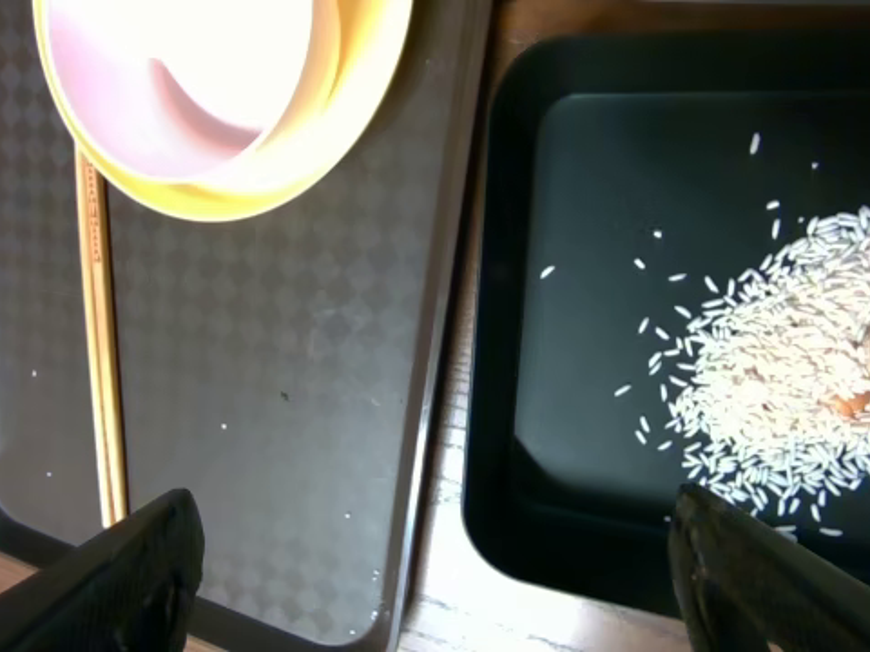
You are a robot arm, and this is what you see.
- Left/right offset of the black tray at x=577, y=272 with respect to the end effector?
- Right 5.8 centimetres
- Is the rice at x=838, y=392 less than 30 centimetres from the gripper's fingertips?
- Yes
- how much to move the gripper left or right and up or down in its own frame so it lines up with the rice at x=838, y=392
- Right 14.1 centimetres; down 3.3 centimetres
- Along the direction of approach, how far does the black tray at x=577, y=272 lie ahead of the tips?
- Around 14.3 centimetres
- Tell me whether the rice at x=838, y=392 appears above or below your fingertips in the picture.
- Above
